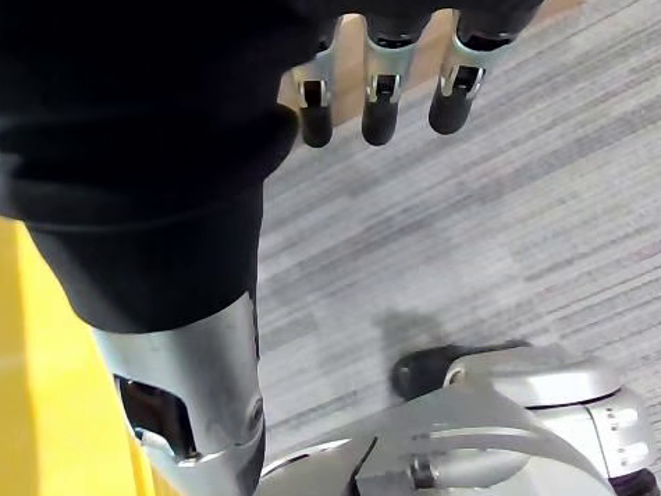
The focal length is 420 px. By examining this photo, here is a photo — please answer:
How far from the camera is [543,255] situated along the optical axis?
22.42 inches

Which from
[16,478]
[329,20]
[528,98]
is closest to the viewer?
[329,20]

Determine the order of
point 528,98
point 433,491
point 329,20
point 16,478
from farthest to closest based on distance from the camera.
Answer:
point 528,98
point 16,478
point 433,491
point 329,20

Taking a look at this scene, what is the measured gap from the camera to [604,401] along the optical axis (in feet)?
0.747

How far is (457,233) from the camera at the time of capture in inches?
24.02

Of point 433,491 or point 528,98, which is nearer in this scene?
point 433,491

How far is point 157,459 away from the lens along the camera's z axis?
0.077 m

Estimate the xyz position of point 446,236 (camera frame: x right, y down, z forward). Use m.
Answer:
(0.166, -0.018, 0.615)

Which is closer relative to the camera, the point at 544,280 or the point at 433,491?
the point at 433,491

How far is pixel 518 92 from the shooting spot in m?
0.626

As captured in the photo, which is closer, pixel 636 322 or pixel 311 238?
pixel 636 322

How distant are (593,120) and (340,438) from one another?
61.7cm

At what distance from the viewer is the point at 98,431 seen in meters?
0.481

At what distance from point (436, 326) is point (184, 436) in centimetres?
55.2

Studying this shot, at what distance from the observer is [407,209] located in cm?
64.1

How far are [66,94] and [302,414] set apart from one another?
24.99 inches

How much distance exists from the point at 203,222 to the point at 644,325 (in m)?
0.613

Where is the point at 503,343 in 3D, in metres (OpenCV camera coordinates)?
(0.224, 0.123, 0.563)

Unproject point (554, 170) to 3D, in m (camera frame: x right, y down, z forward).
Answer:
(0.306, -0.107, 0.588)

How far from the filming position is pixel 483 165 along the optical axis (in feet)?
2.033

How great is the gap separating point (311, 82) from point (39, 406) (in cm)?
56.3

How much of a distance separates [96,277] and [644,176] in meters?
0.666

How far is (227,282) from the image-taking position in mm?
64
